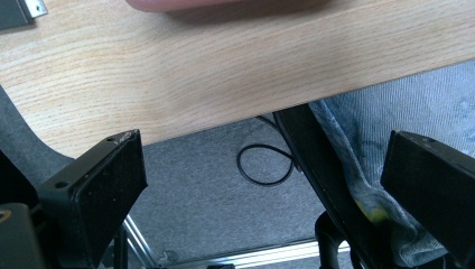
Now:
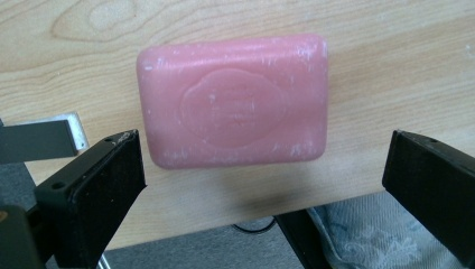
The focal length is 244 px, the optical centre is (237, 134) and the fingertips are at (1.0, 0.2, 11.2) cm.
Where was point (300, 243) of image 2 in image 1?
[320, 179]
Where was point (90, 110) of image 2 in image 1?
out of view
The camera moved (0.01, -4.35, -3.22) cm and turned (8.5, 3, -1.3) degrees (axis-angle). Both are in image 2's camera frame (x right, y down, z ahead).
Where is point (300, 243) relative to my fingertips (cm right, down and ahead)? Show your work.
In image 1: (320, 179)
Lens distortion: small
Corrected for the turn = (320, 179) rotated by (-8.5, -3, 1.3) degrees = (307, 218)
Parallax in y = 218 - 243 = -25 px
Pixels from centre = 218 - 134 = 84 px
Depth = (focal length * move down - pixels from centre * move ahead) / parallax = (244 * (-4.35) - 84 * (-3.22)) / (-25) = (-1061.4 - (-270.48)) / (-25) = -790.92 / (-25) = 31.6 cm
Right of the camera = (x - centre x) * depth / focal length = (300 - 237) * 31.6 / 244 = 8.2 cm
Down from the camera = (y - centre y) * depth / focal length = (243 - 134) * 31.6 / 244 = 14.1 cm
Offset = (right, down, depth) - fingertips = (8.2, 14.1, 31.6) - (1.0, 0.2, 11.2) = (7.2, 13.9, 20.4) cm
Between the fingers? no
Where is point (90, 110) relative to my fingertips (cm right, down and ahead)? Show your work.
In image 1: out of view, so can't triangulate
Estimated depth ≈ 12.9 cm
Right of the camera = (x - centre x) * depth / focal length = (90 - 237) * 12.9 / 244 = -7.8 cm
Down from the camera = (y - centre y) * depth / focal length = (110 - 134) * 12.9 / 244 = -1.3 cm
Offset = (right, down, depth) - fingertips = (-7.8, -1.3, 12.9) - (1.0, 0.2, 11.2) = (-8.8, -1.5, 1.7) cm
Between the fingers? no
